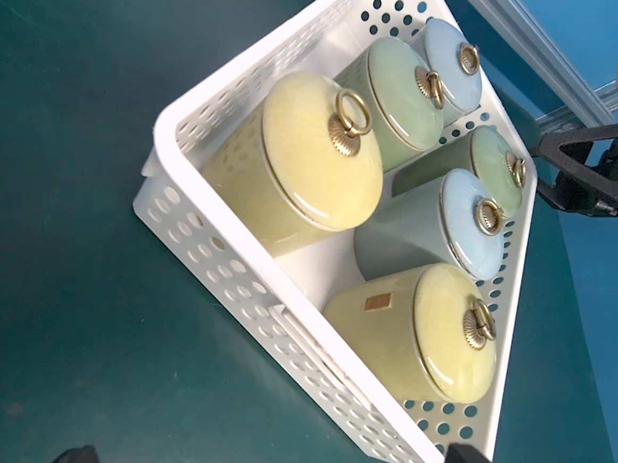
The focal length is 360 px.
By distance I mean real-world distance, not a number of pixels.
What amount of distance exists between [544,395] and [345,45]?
46.1cm

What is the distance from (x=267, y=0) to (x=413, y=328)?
279 millimetres

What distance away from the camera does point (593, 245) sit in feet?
2.249

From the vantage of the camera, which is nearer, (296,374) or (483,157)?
(296,374)

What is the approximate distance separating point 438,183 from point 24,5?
10.41 inches

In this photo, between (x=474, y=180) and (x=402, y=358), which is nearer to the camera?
(x=402, y=358)

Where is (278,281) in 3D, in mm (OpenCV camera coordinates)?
(-14, 21, 154)

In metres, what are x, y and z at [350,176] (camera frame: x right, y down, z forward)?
(0.020, -0.025, 0.185)

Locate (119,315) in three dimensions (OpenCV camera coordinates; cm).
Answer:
(-10.0, 4.2, 17.7)

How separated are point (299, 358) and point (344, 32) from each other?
306mm

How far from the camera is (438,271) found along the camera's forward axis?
0.712 ft

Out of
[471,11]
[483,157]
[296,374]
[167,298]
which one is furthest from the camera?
[471,11]

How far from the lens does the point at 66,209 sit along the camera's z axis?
0.568 ft

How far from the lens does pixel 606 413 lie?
61.1cm

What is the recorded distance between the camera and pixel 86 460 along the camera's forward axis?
8.0 cm

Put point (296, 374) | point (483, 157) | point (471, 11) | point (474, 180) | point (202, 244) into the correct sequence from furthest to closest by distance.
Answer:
1. point (471, 11)
2. point (483, 157)
3. point (474, 180)
4. point (296, 374)
5. point (202, 244)

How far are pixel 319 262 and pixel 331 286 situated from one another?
1.9 centimetres

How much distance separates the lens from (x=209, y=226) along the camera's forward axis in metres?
0.152

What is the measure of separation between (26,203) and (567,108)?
2.780 ft

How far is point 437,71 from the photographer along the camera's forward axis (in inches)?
10.89

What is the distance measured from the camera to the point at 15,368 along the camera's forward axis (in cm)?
14.4

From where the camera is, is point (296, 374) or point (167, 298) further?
point (296, 374)

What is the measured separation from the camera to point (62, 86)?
187 mm
